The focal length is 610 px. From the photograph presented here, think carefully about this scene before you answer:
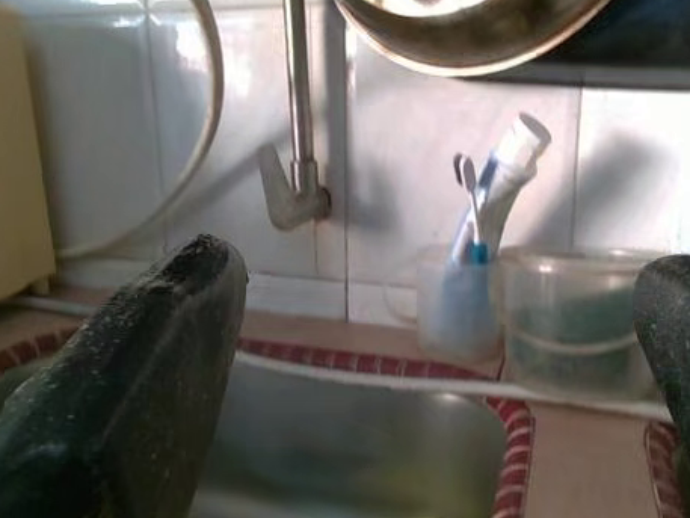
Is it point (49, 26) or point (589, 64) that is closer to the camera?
point (589, 64)

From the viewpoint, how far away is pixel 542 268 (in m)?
0.372

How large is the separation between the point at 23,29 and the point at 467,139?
44.7 centimetres

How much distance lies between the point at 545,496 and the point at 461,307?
164mm

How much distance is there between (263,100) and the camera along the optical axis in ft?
1.747

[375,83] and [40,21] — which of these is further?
[40,21]

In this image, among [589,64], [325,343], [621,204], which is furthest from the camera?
[325,343]

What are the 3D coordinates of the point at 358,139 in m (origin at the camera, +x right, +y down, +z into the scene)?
(0.012, -0.101, 0.511)

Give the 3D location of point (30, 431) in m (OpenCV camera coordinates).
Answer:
(-0.029, 0.016, 0.058)

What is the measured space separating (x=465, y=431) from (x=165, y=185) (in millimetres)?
359

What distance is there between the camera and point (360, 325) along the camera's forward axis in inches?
21.41

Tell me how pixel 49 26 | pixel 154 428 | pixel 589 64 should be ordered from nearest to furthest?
pixel 154 428
pixel 589 64
pixel 49 26

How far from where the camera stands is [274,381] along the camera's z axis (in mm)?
486

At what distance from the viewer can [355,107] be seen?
50.5 cm

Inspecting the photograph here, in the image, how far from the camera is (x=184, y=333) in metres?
0.075

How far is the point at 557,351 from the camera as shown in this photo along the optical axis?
14.66 inches

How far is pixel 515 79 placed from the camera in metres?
0.445

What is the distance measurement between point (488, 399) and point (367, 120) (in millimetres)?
244

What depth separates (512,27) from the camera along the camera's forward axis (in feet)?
1.275

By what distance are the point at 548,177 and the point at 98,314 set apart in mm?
439

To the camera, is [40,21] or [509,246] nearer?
[509,246]

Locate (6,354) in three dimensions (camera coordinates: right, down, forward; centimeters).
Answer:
(-26.8, 7.5, 50.6)

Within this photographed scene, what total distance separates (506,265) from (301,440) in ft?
0.724
